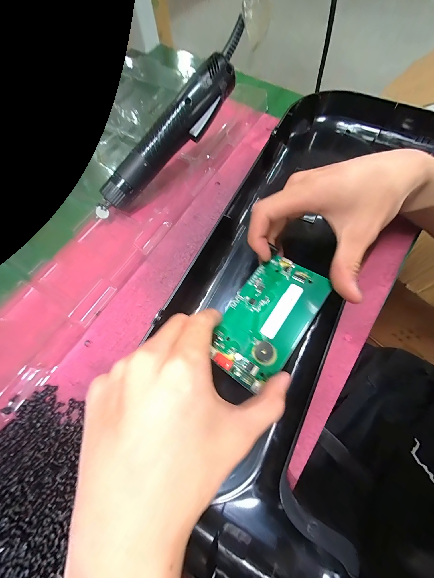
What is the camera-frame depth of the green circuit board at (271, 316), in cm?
18.2
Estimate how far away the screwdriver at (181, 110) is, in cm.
25.4
